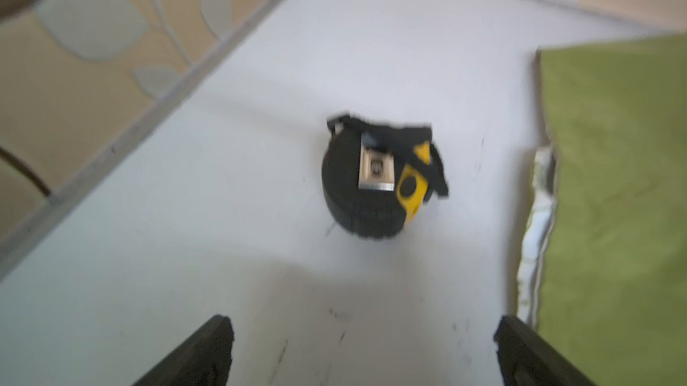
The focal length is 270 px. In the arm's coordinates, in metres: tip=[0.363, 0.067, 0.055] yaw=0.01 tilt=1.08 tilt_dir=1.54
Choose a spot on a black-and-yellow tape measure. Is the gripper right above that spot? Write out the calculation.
Black-and-yellow tape measure: at (383, 166)
Going straight down, the gripper lands at: (357, 346)
Gap right in the picture ~ 0.013 m
Gap up in the picture ~ 0.076 m
Picture right, in the arm's axes = (cos(yaw), sin(yaw)) = (cos(0.01), sin(0.01)) = (1.000, 0.010)
Picture up, in the arm's axes = (-sin(yaw), cos(yaw)) = (-0.010, 1.000)
Move = gap right * picture right + gap up * picture up = 0.013 * (1.000, 0.010) + 0.076 * (-0.010, 1.000) = (0.012, 0.076) m
Target = tip + move = (0.363, 0.067) + (0.012, 0.076) = (0.375, 0.143) m
Distance to move = sqrt(0.012**2 + 0.076**2) = 0.077 m
Lined up (within 0.02 m)? 0.077 >= 0.02, so no
